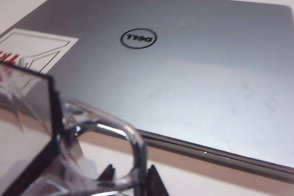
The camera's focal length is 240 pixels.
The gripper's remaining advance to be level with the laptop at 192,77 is 122 millimeters.
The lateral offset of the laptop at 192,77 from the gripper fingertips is 41 millimeters to the right.
